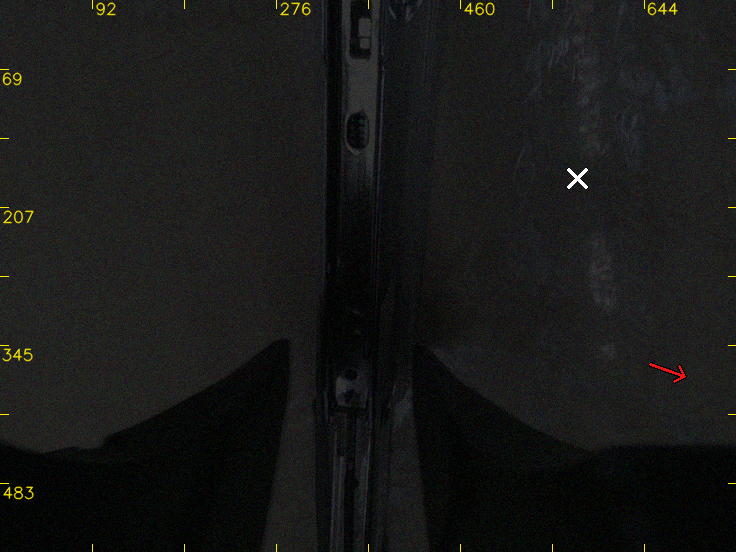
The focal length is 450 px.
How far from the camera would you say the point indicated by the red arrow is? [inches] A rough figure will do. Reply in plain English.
The camera is 6 in from the point indicated by the red arrow.
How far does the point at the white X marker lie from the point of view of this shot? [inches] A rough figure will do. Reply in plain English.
5 in.
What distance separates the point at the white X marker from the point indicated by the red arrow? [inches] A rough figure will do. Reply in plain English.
Approximately 3 in.
